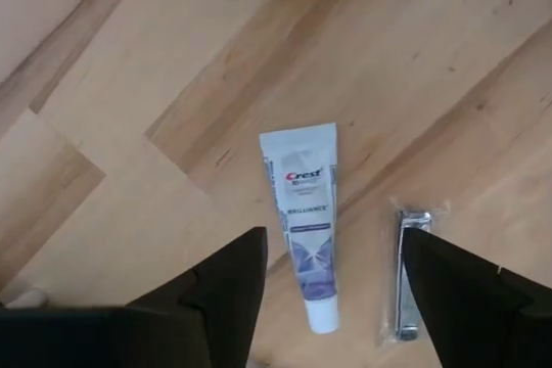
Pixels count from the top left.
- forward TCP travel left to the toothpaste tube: 33 mm
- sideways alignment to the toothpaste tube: 9 mm left
